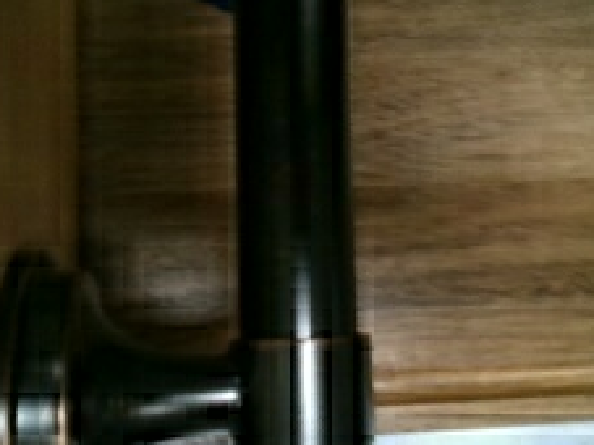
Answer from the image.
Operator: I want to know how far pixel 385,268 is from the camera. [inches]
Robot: 9 in
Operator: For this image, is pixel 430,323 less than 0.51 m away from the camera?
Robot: yep
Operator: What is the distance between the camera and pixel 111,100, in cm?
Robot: 21 cm
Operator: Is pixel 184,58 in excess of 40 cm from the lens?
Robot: nope
